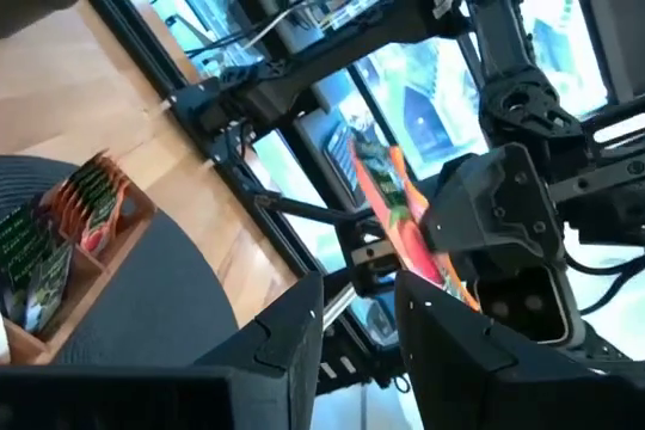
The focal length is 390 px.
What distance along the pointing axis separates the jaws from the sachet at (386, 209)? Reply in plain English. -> The forward offset of the sachet at (386, 209) from the gripper's fingertips along the tool axis is 5.9 cm.
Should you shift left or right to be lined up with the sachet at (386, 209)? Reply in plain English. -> To reach the sachet at (386, 209), the hand has to go right.
